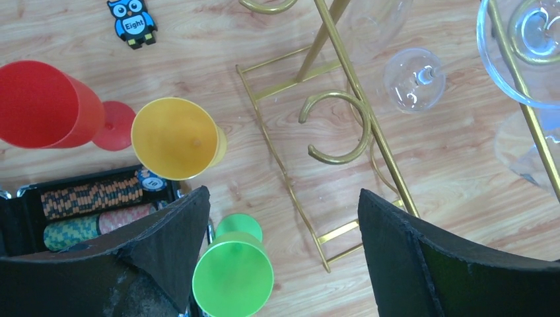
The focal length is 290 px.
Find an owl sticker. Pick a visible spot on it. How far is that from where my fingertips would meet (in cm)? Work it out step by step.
Where the fingertips would meet: pixel (282, 194), depth ≈ 14.9 cm
Owl sticker: pixel (135, 24), depth ≈ 41.1 cm
Ahead = object depth - fingertip depth = 41.1 - 14.9 = 26.2 cm
Right of the fingertips ≈ -21.7 cm
Down from the fingertips ≈ -21.6 cm
Distance = sqrt(ahead^2 + right^2 + down^2) = sqrt(26.2^2 + (-21.7)^2 + (-21.6)^2) = 40.3 cm
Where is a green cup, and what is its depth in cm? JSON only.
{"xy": [234, 273], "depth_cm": 35.7}
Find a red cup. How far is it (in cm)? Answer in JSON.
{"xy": [51, 107], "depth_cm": 32.0}
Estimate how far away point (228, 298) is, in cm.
31.6
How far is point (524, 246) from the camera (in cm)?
51.8
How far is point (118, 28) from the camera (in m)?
0.41
